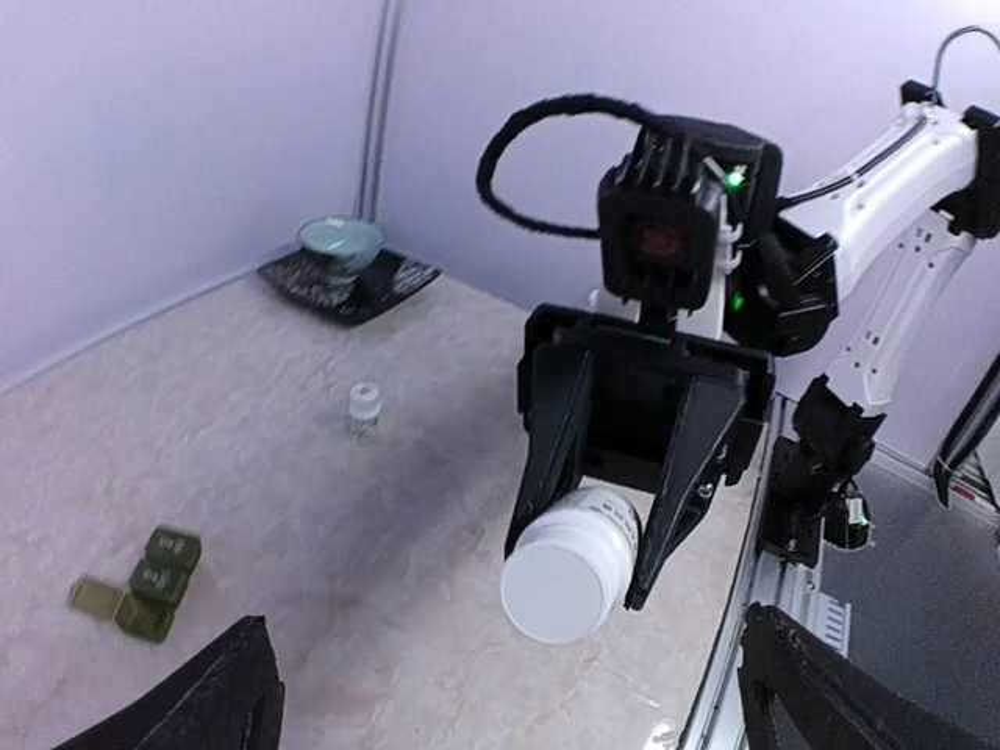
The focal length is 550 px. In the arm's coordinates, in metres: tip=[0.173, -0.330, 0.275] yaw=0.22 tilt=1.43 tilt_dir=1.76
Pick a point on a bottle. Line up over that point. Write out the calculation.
Bottle: pixel (567, 571)
Going straight down, the gripper lands: below the image
Offset right in the image: about 0.016 m
Offset up in the image: about 0.026 m
Image right, in the arm's axes = (cos(yaw), sin(yaw)) = (cos(0.22), sin(0.22)) = (0.976, 0.218)
Image up, in the arm's axes = (-sin(yaw), cos(yaw)) = (-0.218, 0.976)
Move = offset right * image right + offset up * image up = 0.016 * (0.976, 0.218) + 0.026 * (-0.218, 0.976) = (0.010, 0.029) m
Target = tip + move = (0.173, -0.330) + (0.010, 0.029) = (0.183, -0.301) m
Length of the move = sqrt(0.010^2 + 0.029^2) = 0.031 m
Lined up already (within 0.02 m)? 0.031 >= 0.02, so no
